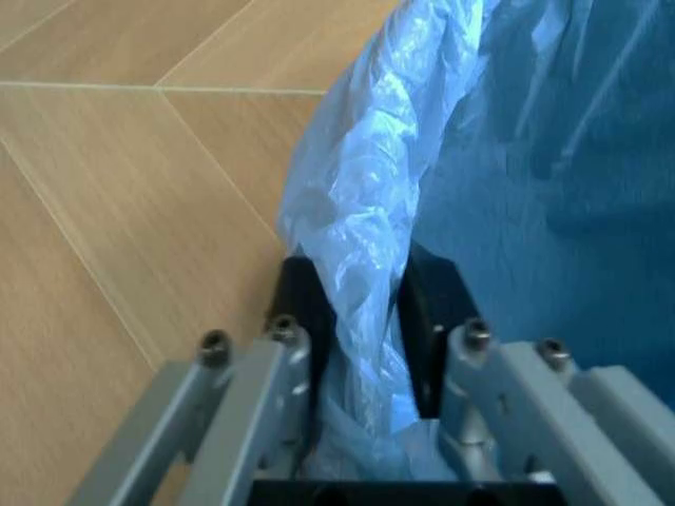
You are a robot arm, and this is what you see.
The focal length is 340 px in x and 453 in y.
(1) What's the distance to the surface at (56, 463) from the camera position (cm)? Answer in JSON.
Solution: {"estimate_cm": 27.2}
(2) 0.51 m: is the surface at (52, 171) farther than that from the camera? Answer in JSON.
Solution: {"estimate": false}
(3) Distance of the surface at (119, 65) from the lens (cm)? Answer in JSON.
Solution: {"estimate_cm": 37.7}
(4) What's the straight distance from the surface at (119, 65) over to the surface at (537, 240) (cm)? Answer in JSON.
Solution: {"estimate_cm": 43.4}
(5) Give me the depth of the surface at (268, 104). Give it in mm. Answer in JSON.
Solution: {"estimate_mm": 377}
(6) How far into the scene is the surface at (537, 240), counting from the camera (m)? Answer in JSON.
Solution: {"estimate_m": 0.219}
